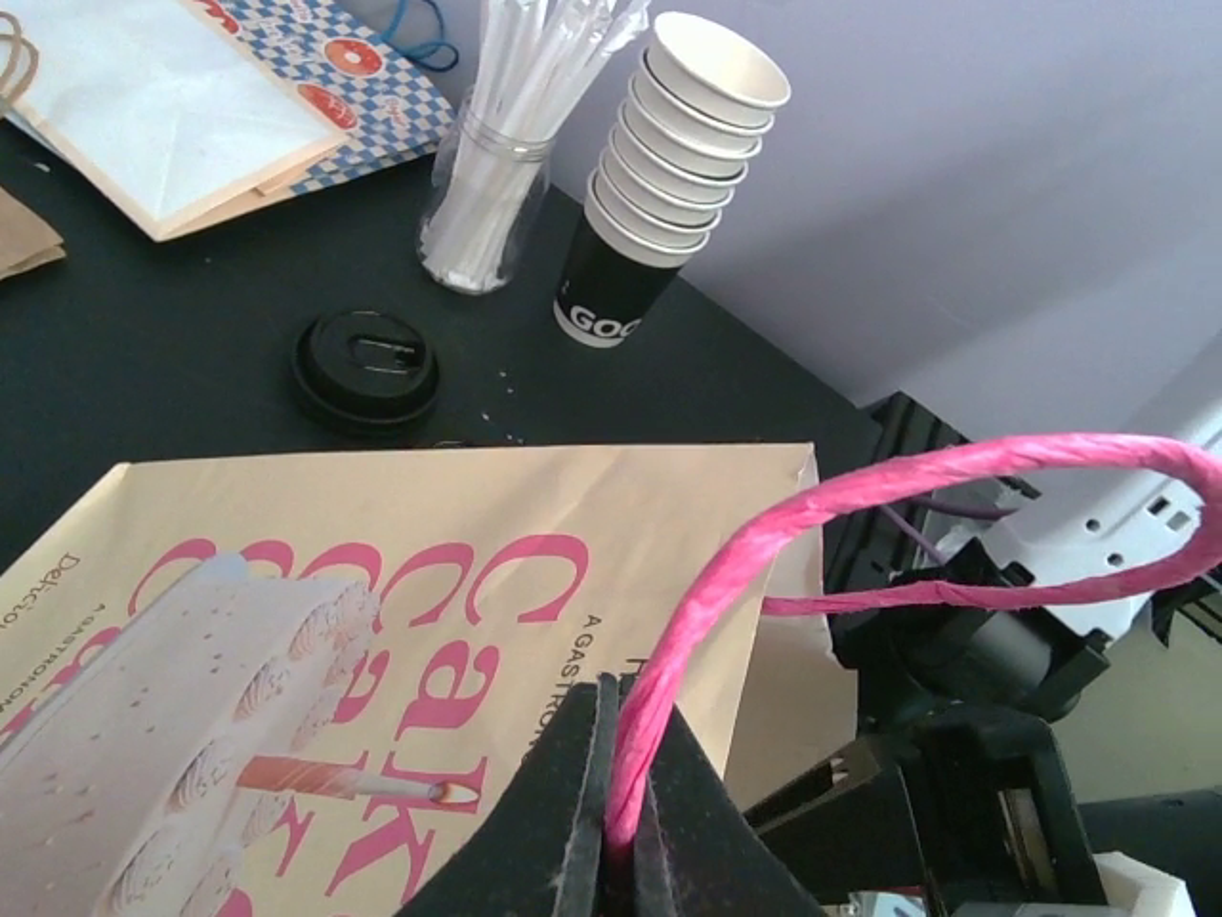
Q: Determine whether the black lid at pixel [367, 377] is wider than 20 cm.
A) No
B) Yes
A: A)
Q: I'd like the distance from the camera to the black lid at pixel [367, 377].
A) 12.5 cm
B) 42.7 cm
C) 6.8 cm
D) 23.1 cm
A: B)
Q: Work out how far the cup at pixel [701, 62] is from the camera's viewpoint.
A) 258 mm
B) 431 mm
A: B)
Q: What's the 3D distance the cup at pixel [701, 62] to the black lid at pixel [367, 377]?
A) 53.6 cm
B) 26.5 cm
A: B)
